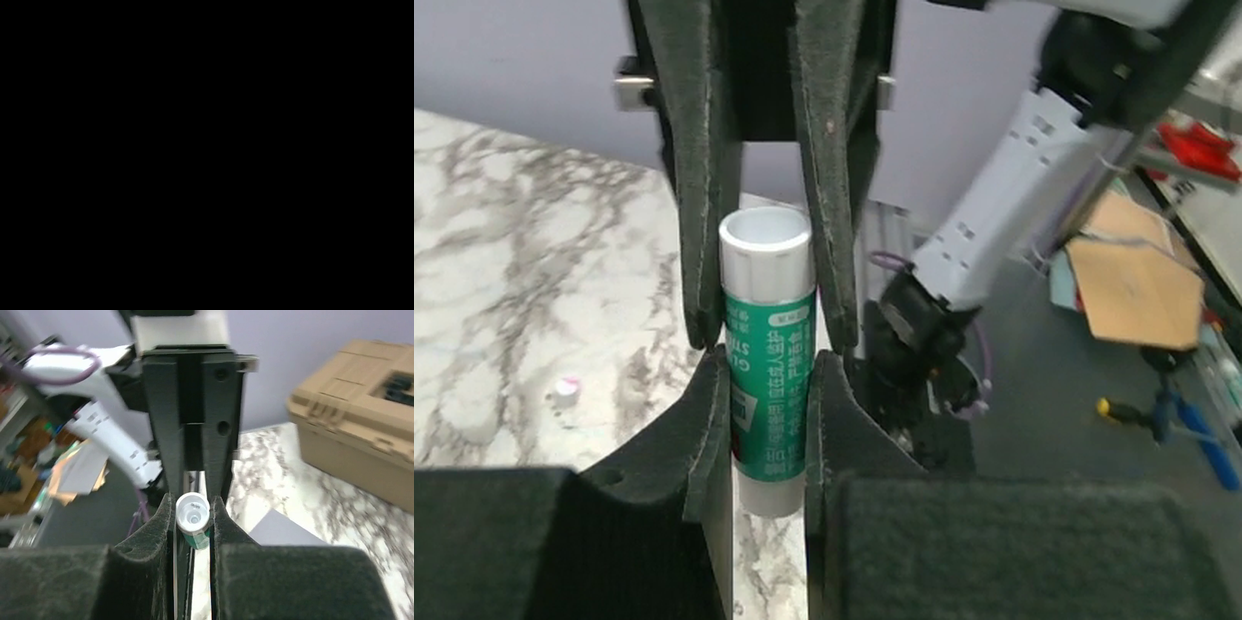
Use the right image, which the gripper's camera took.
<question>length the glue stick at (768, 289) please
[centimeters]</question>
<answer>The physical length of the glue stick at (768, 289) comes to roughly 6.9 cm.</answer>
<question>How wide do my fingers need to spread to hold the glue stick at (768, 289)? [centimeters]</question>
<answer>The estimated width of the glue stick at (768, 289) is 1.7 cm.</answer>
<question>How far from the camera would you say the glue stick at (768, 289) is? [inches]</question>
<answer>The distance from the camera to the glue stick at (768, 289) is 4.4 in.</answer>
